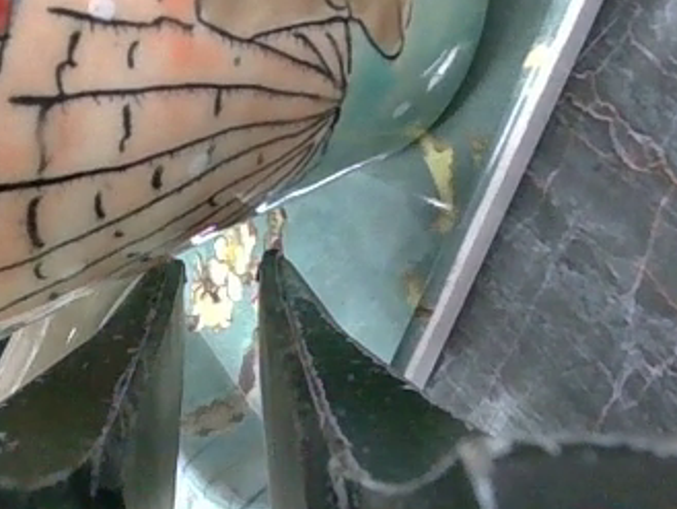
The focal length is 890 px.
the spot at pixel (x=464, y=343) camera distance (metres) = 0.15
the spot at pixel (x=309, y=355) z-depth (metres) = 0.10
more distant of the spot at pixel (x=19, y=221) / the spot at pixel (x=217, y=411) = spot at pixel (x=217, y=411)
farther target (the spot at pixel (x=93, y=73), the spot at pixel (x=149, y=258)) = spot at pixel (x=149, y=258)
